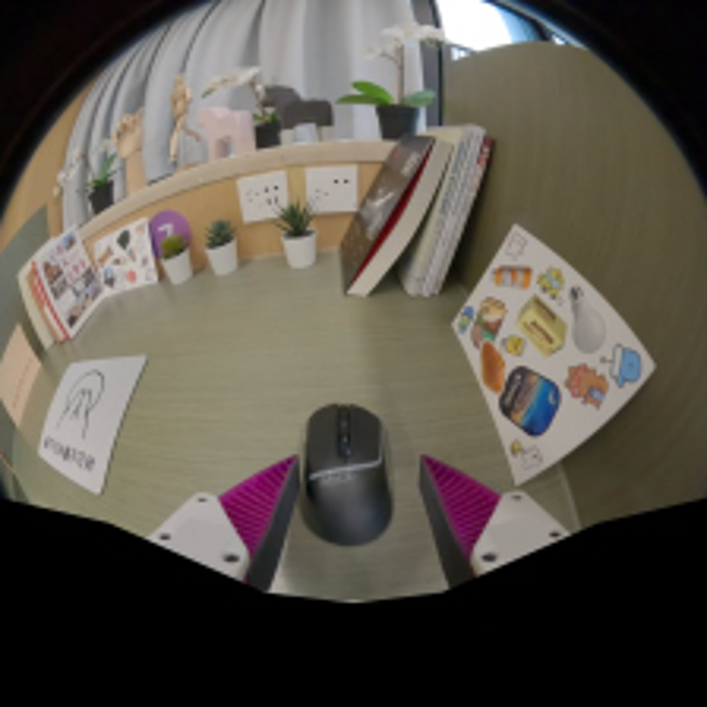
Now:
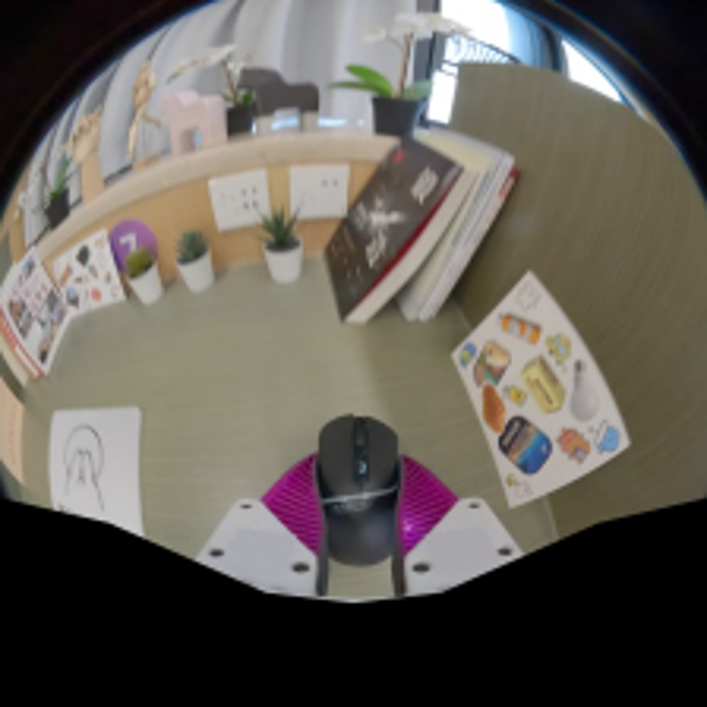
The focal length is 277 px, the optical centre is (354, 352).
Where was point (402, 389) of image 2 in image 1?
[394, 349]
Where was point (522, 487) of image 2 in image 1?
[530, 454]
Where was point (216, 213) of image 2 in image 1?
[242, 207]
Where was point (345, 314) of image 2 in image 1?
[347, 287]
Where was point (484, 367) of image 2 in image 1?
[481, 326]
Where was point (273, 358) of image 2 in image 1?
[274, 320]
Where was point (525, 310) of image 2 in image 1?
[515, 258]
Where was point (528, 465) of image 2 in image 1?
[535, 424]
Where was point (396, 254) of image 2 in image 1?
[387, 221]
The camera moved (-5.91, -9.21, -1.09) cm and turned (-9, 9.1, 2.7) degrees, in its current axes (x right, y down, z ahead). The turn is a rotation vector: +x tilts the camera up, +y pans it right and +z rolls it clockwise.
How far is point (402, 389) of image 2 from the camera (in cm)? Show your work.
In image 1: (394, 349)
Lens distortion: small
Without the rotation = (394, 349) rotated by (9, -9.1, -2.7) degrees = (349, 304)
Shift in y = 304 - 389 = -85 px
Pixels from centre = 304 - 352 = -48 px
Depth = (focal length · move down - pixels from centre · move ahead) / shift = (277 · (-9.21) - (-48) · (-1.09)) / (-85) = (-2551.17 - 52.32) / (-85) = -2603.49 / (-85) = 30.6 cm
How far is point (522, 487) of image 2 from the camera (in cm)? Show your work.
In image 1: (530, 454)
Lens distortion: too large to triangulate
Depth by eye ≈ 21.6 cm
